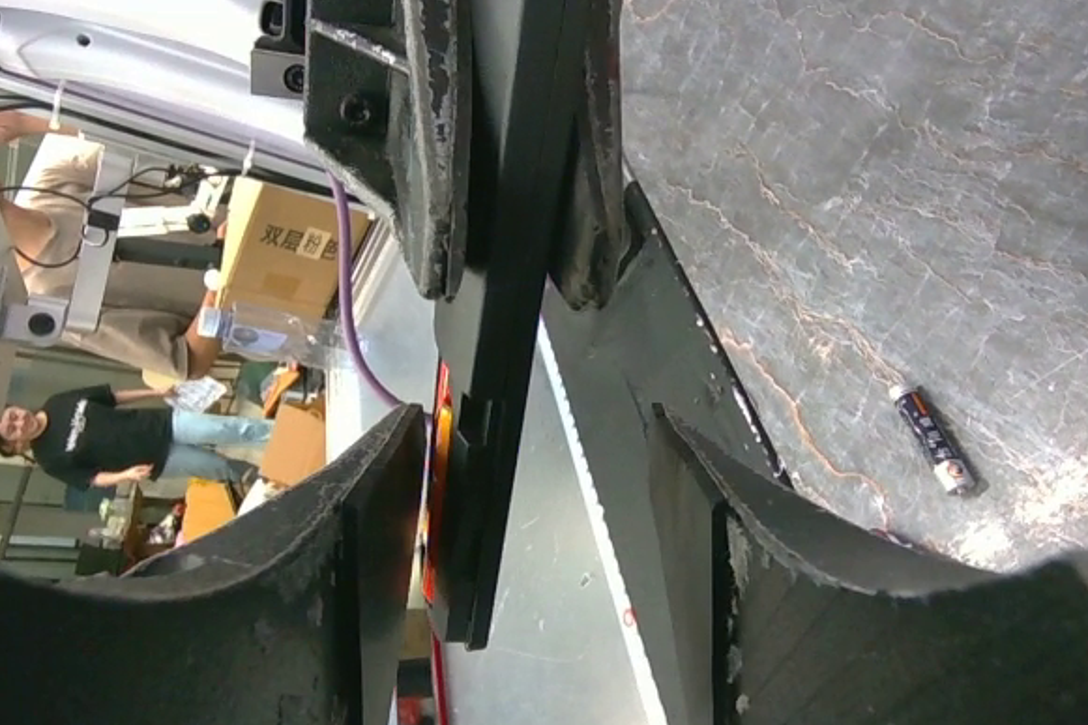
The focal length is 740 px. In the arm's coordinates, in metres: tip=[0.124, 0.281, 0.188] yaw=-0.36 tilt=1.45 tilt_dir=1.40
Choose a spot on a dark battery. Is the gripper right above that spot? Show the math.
Dark battery: at (948, 467)
Going straight down, the gripper lands at: (997, 509)
Error right in the picture: about -0.009 m
Error up in the picture: about 0.015 m
Picture right, in the arm's axes = (cos(yaw), sin(yaw)) = (cos(-0.36), sin(-0.36)) = (0.936, -0.352)
Picture up, in the arm's axes = (-sin(yaw), cos(yaw)) = (0.352, 0.936)
Move = error right * picture right + error up * picture up = -0.009 * (0.936, -0.352) + 0.015 * (0.352, 0.936) = (-0.003, 0.017) m
Goal = tip + move = (0.124, 0.281) + (-0.003, 0.017) = (0.121, 0.298) m
Length of the move = sqrt((-0.003)^2 + 0.017^2) = 0.017 m
Lined up (within 0.02 m)? 0.017 < 0.02, so yes
